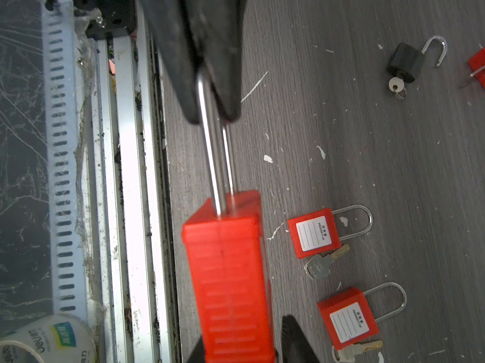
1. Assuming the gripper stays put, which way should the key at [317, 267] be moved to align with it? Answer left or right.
left
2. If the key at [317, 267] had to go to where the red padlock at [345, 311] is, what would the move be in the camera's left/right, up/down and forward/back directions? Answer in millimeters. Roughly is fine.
21 right, 33 down, 23 back
